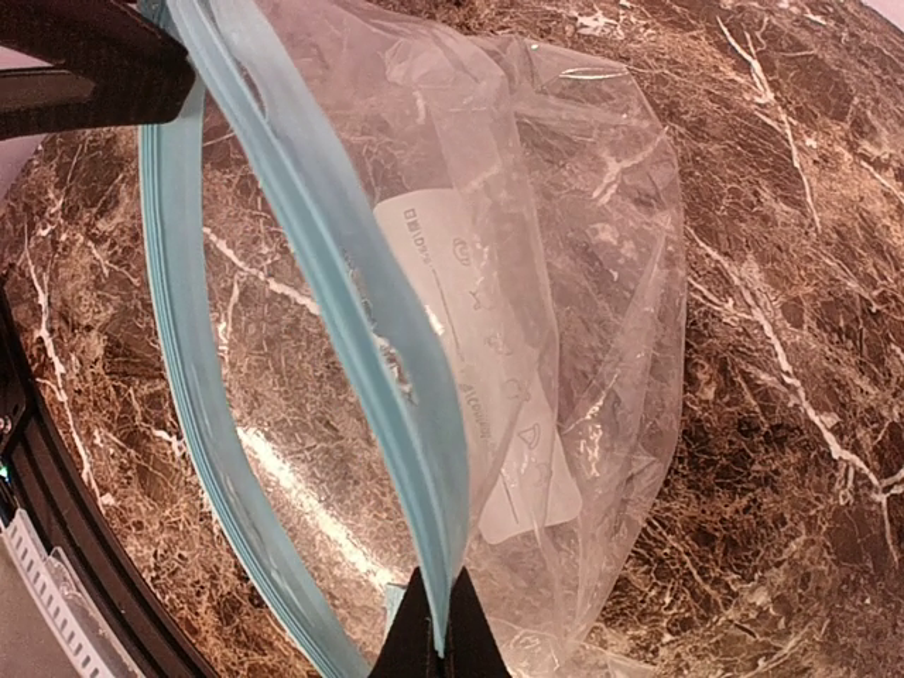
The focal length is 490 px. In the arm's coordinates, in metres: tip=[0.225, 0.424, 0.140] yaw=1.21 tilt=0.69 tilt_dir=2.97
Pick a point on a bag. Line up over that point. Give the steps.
Bag: at (528, 262)
Going straight down, the gripper lands at: (482, 518)
Offset right in the picture: about 0.025 m
Offset up in the picture: about 0.115 m
Picture right, in the arm's axes = (cos(yaw), sin(yaw)) = (cos(1.21), sin(1.21)) = (0.353, 0.936)
Picture up, in the arm's axes = (-sin(yaw), cos(yaw)) = (-0.936, 0.353)
Move = offset right * picture right + offset up * picture up = 0.025 * (0.353, 0.936) + 0.115 * (-0.936, 0.353) = (-0.099, 0.064) m
Target = tip + move = (0.225, 0.424) + (-0.099, 0.064) = (0.126, 0.488) m
Distance to move = sqrt((-0.099)^2 + 0.064^2) = 0.118 m
Lined up to begin with (within 0.02 m)? 0.118 >= 0.02, so no
